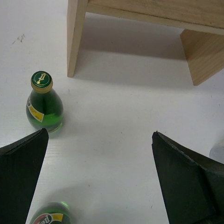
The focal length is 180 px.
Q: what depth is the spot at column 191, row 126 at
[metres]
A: 0.517 m
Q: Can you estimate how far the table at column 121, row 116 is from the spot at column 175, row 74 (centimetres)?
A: 23.8 cm
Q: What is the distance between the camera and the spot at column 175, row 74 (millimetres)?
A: 567 mm
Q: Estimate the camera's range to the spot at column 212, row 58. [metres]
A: 0.511 m
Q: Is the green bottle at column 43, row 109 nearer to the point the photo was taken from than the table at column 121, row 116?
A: Yes
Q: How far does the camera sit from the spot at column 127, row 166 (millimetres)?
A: 423 mm
